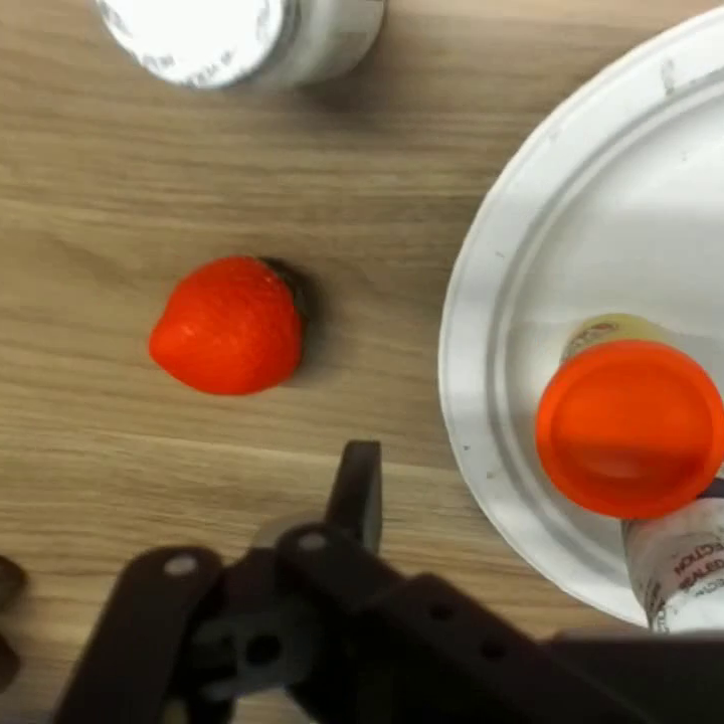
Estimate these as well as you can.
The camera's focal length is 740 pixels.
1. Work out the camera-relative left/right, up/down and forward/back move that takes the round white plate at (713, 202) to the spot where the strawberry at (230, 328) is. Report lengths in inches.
5.7 in to the left; 1.5 in down; 0.2 in back
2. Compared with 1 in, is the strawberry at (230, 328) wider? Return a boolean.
True
